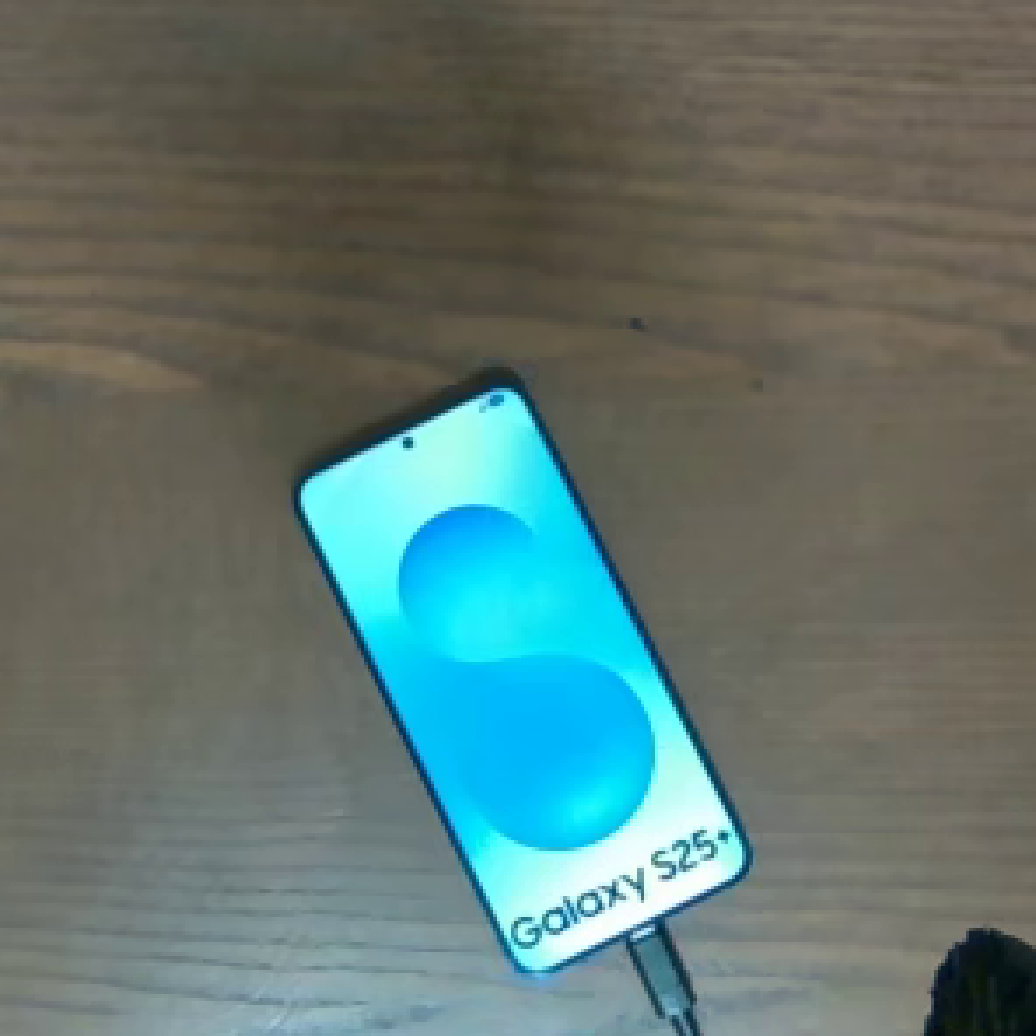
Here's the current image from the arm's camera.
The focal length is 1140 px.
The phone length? Approx. 15.9cm.
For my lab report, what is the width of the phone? Approx. 7.2cm.
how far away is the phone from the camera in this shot Approx. 32.7cm.
